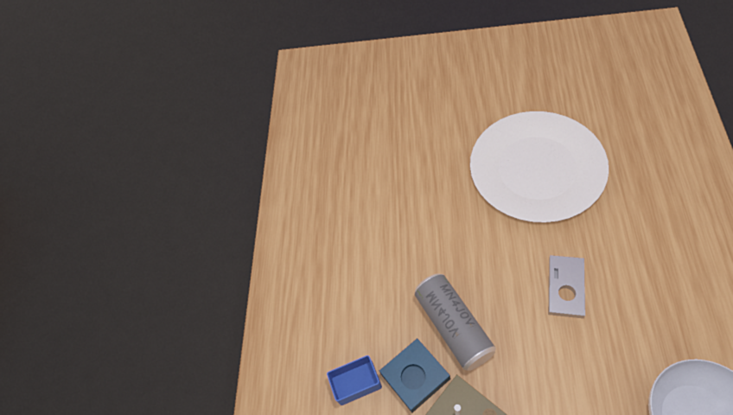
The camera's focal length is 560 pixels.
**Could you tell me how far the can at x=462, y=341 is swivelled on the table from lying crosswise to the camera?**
61°

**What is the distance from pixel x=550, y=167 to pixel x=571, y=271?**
19 centimetres

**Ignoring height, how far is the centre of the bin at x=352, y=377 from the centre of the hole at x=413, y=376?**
8 centimetres

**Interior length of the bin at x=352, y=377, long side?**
6 centimetres

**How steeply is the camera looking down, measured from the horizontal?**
59°

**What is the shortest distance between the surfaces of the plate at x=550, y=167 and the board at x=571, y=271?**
5 centimetres

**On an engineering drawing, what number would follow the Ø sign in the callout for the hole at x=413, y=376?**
3 centimetres

